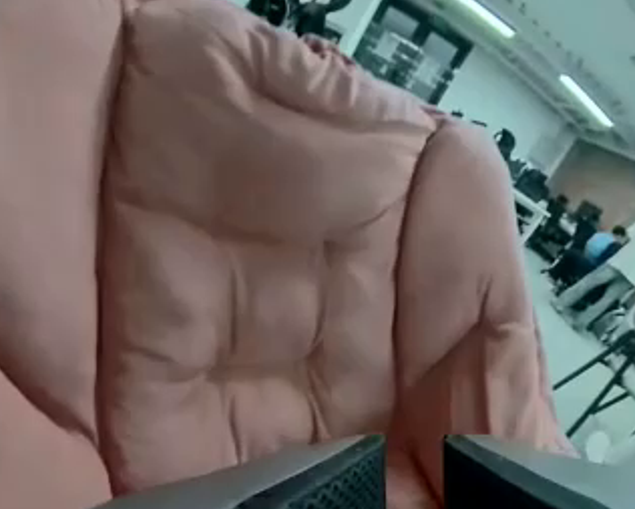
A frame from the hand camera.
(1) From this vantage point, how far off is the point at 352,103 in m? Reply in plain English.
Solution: 0.31 m or so.
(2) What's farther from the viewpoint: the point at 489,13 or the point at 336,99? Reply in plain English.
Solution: Farther: the point at 489,13
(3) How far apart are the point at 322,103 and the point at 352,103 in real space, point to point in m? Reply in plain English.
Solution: Roughly 0.04 m in a straight line.
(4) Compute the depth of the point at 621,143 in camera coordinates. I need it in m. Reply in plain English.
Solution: About 3.16 m from the camera.
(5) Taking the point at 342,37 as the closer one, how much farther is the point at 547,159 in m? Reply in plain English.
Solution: 1.31 m farther.
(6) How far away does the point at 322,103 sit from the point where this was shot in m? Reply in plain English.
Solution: Depth: 0.30 m.
